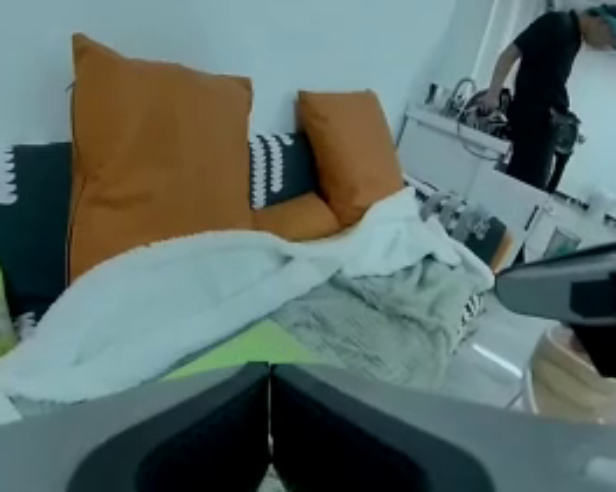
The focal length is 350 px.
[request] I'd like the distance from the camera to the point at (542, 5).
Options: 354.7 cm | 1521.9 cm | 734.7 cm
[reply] 354.7 cm
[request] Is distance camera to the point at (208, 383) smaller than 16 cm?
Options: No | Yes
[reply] Yes
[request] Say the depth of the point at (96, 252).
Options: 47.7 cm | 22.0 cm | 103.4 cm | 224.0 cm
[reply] 47.7 cm
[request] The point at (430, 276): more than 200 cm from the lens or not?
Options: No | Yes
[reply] No
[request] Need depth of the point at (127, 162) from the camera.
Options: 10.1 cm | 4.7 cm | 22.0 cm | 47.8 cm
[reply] 47.8 cm
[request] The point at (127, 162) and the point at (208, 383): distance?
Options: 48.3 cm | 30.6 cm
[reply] 48.3 cm
